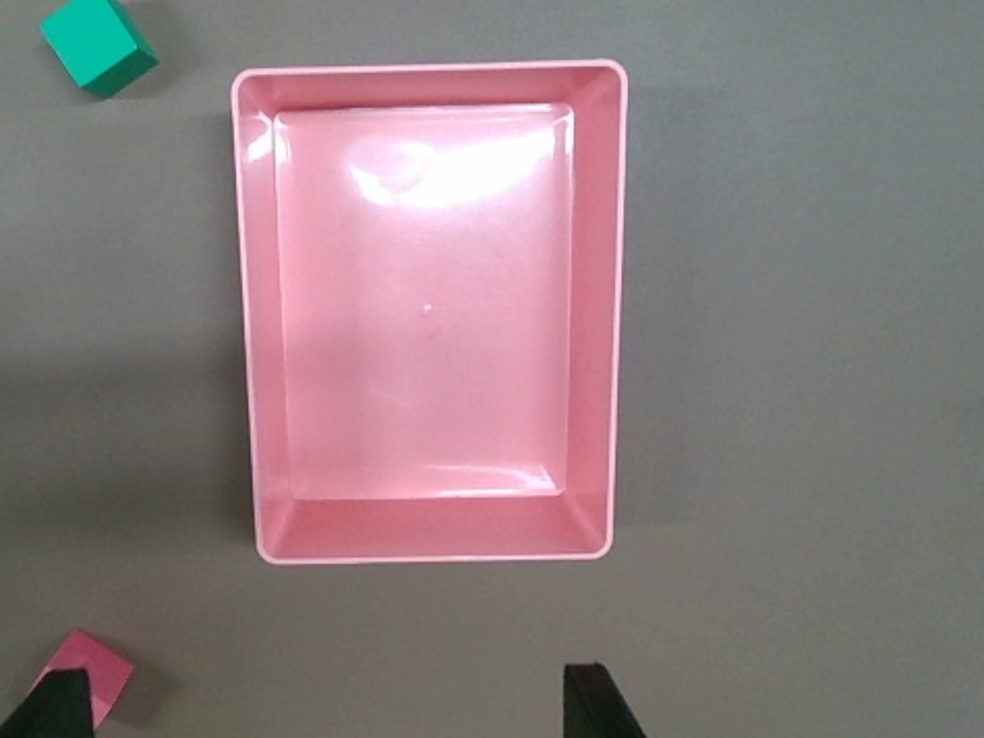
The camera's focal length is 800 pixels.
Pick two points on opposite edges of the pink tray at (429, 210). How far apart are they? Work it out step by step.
Physical size ≈ 32.4 cm
Opposite edges: (428, 67), (441, 558)
Apparent size = sqrt((441 - 428)^2 + (558 - 67)^2) = 491 px
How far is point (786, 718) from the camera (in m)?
0.675
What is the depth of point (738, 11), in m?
0.564
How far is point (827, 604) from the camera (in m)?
0.653
